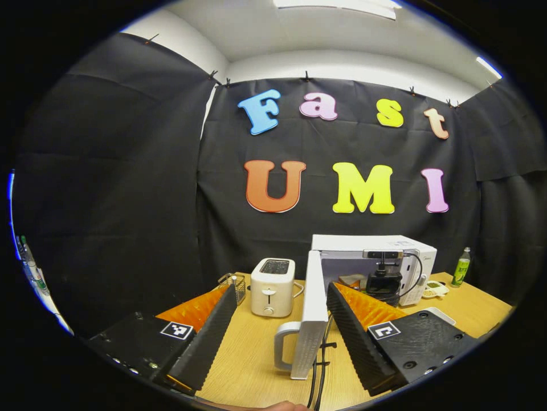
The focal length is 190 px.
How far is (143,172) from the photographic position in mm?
622

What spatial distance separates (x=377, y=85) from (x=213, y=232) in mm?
1450

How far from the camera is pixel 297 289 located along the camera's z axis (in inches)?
26.40

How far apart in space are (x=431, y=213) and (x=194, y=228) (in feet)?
4.171

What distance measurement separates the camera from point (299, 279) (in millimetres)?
825

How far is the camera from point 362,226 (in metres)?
0.815

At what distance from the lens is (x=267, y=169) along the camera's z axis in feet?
2.955

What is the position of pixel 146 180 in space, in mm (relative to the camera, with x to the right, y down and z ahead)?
(-547, -122, 639)

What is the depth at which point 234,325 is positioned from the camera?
0.395 m

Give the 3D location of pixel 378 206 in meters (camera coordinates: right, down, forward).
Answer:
(0.520, 0.006, 0.803)

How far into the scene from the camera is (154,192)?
2.223 ft

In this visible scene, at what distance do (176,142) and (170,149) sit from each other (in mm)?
53

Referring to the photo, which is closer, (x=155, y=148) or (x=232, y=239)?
(x=155, y=148)

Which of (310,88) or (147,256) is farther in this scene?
(310,88)

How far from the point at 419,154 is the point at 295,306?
1.059 m

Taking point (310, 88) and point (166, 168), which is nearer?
point (166, 168)

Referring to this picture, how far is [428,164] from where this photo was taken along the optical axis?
73.3 cm
